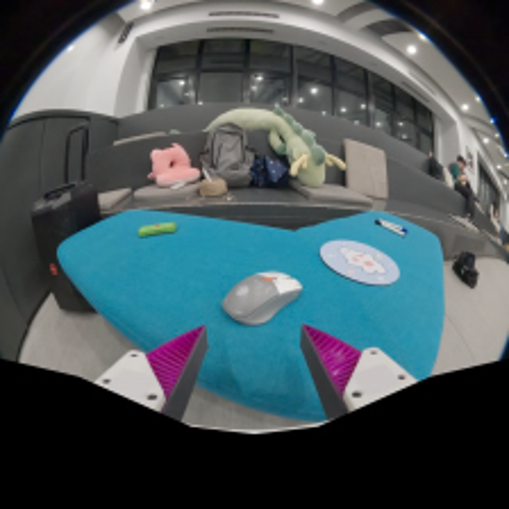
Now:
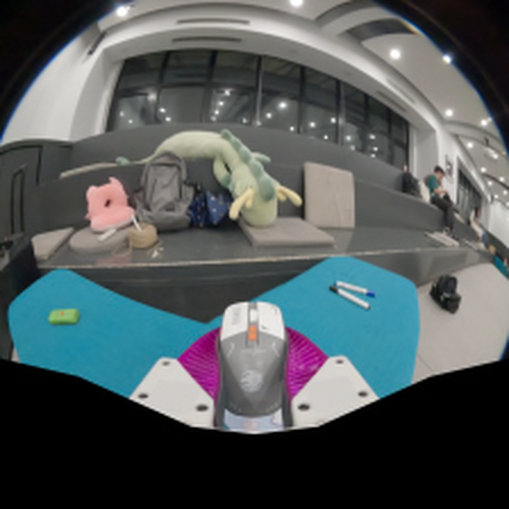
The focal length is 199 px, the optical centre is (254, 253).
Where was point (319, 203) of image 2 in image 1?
[357, 174]
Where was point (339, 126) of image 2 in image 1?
[370, 112]
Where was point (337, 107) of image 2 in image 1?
[366, 94]
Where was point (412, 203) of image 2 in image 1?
[437, 186]
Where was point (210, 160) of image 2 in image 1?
[266, 132]
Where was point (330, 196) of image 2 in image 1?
[367, 169]
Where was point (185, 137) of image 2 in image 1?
[240, 112]
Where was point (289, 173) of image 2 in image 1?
[332, 147]
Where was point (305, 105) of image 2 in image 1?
[337, 91]
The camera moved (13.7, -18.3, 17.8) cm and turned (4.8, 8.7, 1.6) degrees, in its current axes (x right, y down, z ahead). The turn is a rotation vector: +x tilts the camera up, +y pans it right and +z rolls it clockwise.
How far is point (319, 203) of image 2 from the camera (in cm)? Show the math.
In image 1: (357, 174)
Lens distortion: too large to triangulate
Depth by eye ~ 131.9 cm
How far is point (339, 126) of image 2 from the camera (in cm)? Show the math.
In image 1: (370, 112)
Lens distortion: too large to triangulate
Depth by eye ~ 254.7 cm
